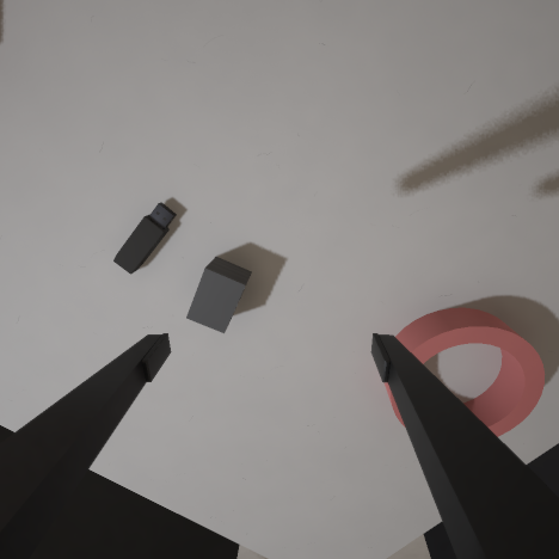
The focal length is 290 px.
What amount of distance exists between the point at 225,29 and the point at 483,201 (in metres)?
0.179

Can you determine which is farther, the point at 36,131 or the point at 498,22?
the point at 36,131

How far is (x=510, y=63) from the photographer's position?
139 millimetres

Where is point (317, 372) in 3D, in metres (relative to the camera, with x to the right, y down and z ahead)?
(0.031, 0.070, 0.231)

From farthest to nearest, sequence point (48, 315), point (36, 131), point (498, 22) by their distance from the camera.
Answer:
point (48, 315) → point (36, 131) → point (498, 22)

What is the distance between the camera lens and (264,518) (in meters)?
0.306

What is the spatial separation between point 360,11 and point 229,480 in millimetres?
368

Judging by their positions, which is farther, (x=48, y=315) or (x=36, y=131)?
(x=48, y=315)

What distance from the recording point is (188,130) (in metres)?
0.170

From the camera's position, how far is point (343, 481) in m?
0.276

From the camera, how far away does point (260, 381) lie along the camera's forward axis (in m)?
0.239

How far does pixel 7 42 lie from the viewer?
0.161m

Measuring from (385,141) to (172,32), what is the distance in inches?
5.18

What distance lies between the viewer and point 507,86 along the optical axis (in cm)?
14.4

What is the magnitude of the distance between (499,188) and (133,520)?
680 millimetres

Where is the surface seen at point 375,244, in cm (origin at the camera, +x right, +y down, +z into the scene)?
(6.4, -2.4, 18.6)

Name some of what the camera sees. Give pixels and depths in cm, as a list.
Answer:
- block (219, 294): 18.6 cm
- plug (145, 238): 19.0 cm

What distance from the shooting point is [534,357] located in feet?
0.594
